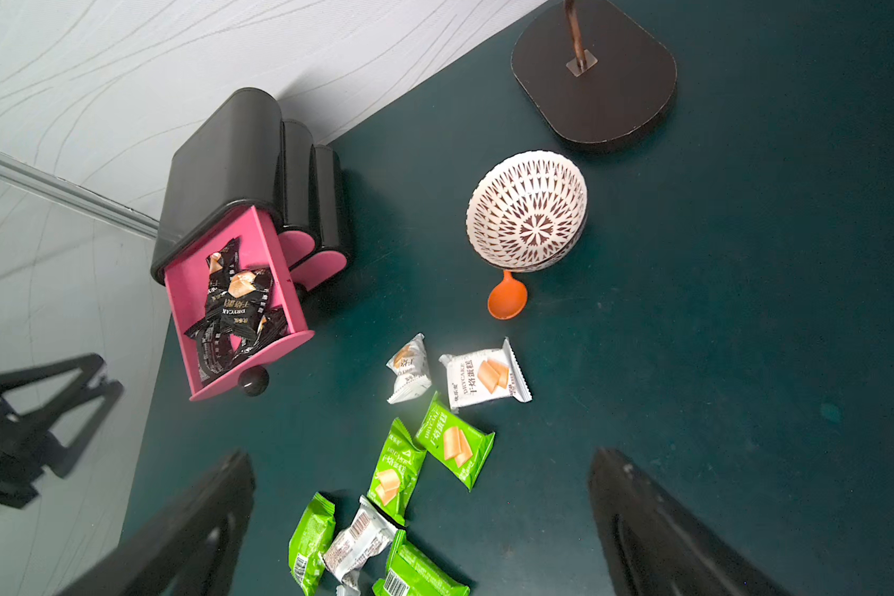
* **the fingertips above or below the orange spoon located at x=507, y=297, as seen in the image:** below
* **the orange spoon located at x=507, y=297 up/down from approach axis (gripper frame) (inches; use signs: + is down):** 3.9
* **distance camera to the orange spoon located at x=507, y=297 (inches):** 14.5
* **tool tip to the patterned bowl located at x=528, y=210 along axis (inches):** 11.9
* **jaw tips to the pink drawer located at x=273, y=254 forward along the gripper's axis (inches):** 12.1
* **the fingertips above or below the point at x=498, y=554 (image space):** above
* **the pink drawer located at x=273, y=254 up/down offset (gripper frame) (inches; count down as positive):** 2.9
